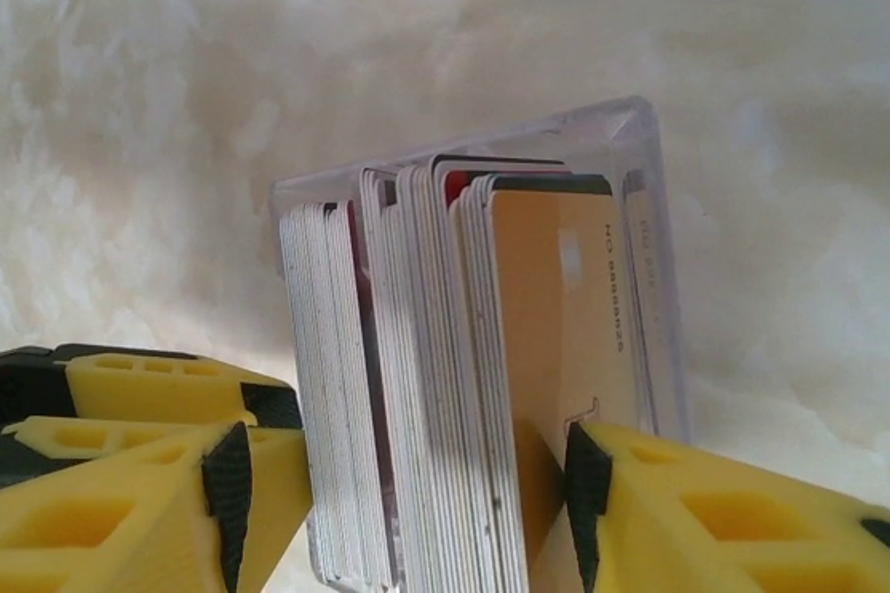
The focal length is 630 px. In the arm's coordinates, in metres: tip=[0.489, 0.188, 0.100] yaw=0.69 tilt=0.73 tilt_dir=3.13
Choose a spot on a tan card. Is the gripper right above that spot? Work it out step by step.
Tan card: pixel (556, 306)
Where the gripper would land: (446, 432)
Error right in the picture ≈ 0.014 m
Error up in the picture ≈ 0.021 m
Picture right, in the arm's axes = (cos(yaw), sin(yaw)) = (cos(0.69), sin(0.69)) = (0.771, 0.637)
Picture up, in the arm's axes = (-sin(yaw), cos(yaw)) = (-0.637, 0.771)
Move = error right · picture right + error up · picture up = 0.014 · (0.771, 0.637) + 0.021 · (-0.637, 0.771) = (-0.003, 0.025) m
New position = tip + move = (0.489, 0.188) + (-0.003, 0.025) = (0.486, 0.213) m
Length of the move = √((-0.003)² + 0.025²) = 0.025 m
Lined up (within 0.02 m)? 0.025 ≥ 0.02, so no
